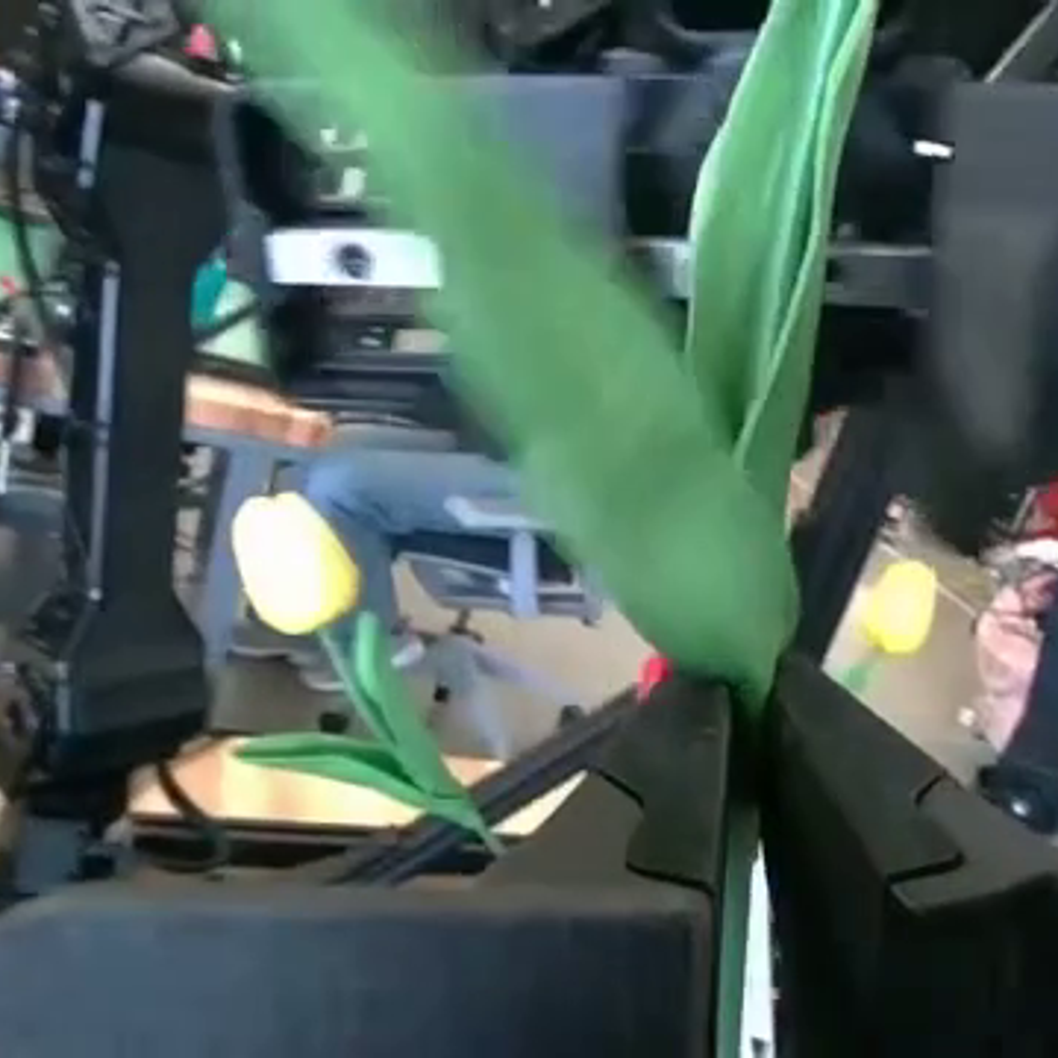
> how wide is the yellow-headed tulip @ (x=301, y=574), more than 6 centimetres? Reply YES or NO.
NO
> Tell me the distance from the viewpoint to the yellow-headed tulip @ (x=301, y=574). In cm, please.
It's 30.6 centimetres away.
